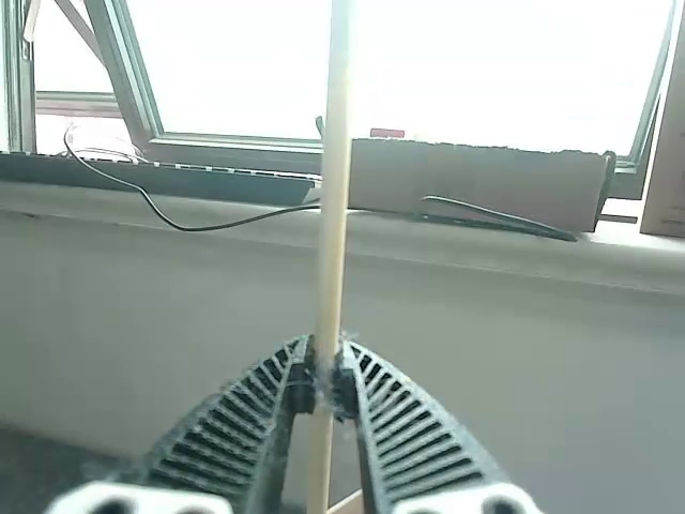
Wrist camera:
distance from camera to the spot at (63, 21) in inches? Number only.
36.4
Tell which is farther away: the chopstick near (335, 161) or the pale wall near (160, 301).
pale wall
The spot at (595, 338) is how far from the camera in inches? Number only.
13.9
How far does the spot at (158, 488) lie from the point of view of this shot in inches? Number only.
3.0
How far off is the spot at (482, 152) from whoever took this picture in inches? Number only.
12.4
Check: the spot at (447, 47) nearer than 50 inches to camera? Answer yes or no.
yes
